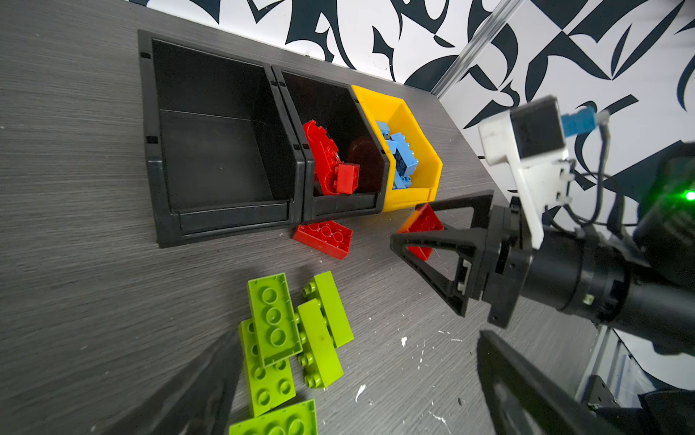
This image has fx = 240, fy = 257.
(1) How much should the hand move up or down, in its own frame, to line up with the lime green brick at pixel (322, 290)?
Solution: Down 84 millimetres
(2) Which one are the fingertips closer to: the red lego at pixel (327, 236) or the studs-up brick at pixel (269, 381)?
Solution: The studs-up brick
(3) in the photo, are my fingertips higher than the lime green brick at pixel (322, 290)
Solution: No
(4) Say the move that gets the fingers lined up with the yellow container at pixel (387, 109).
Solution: Right 63 millimetres; up 40 millimetres
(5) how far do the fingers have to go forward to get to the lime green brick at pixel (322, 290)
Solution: ~115 millimetres
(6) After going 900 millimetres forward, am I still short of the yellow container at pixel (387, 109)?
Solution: No
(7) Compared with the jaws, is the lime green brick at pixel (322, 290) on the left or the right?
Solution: Left
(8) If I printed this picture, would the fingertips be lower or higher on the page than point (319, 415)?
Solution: Higher
